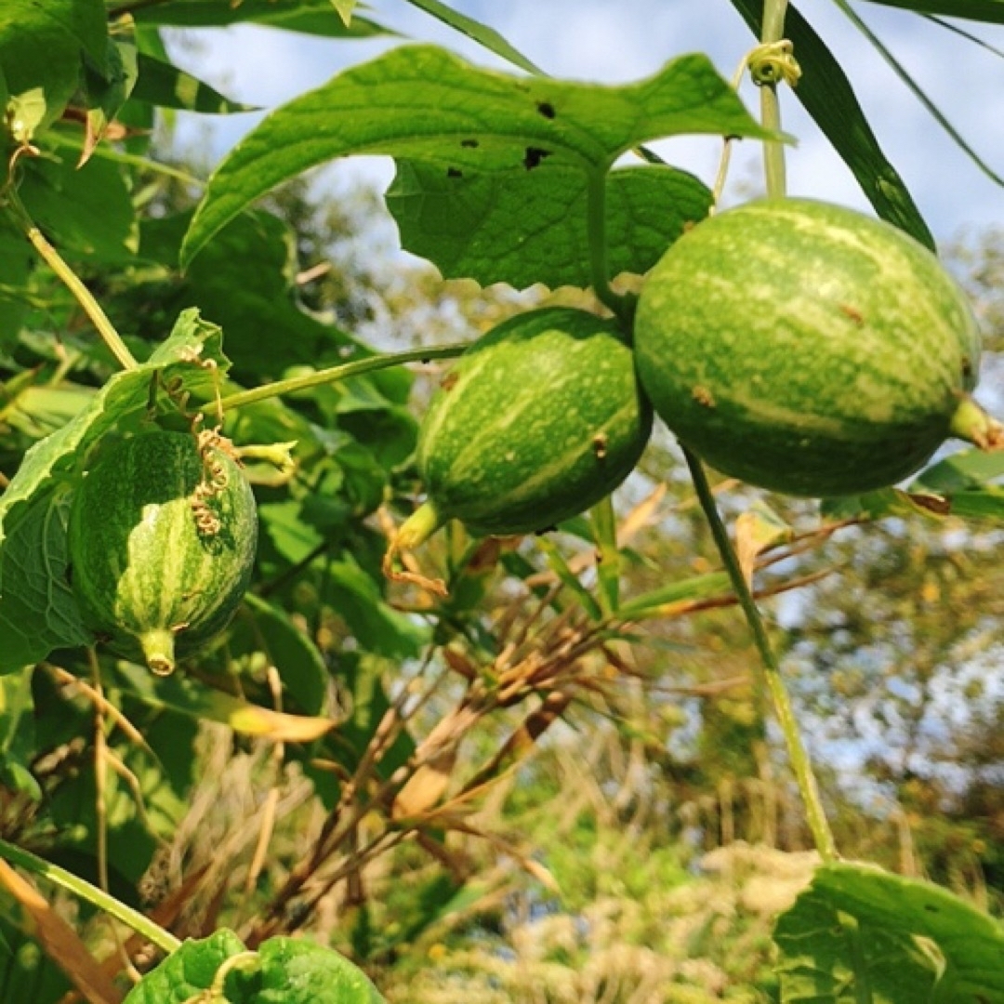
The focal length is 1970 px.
The camera is separated from the broad green leaf at pixel column 467, row 125 by 33 cm.
Pixel column 468, row 475 is at a depth of 34 cm.
Relative to the camera, pixel column 582, row 453 sits at a depth of 33 cm.
The depth of pixel column 96, row 520 is 36 cm.
